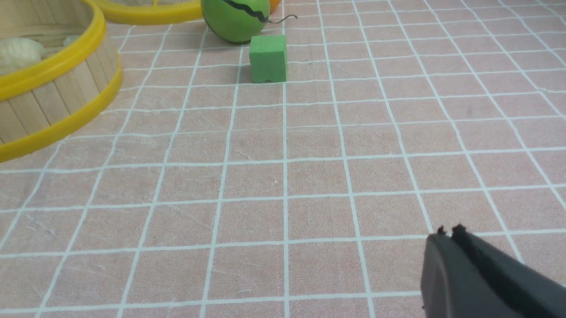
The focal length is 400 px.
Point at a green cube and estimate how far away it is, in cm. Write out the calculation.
Location: (267, 58)
Endpoints: (267, 35), (269, 82)
Apparent size = √((269 - 267)² + (82 - 35)²) = 47 px
Real size ≈ 4.6 cm
Depth = focal length · real size / apparent size = 400 · 4.6 / 47 = 39.1 cm
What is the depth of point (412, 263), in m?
0.25
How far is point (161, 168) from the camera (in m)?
0.32
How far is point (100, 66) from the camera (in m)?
0.37
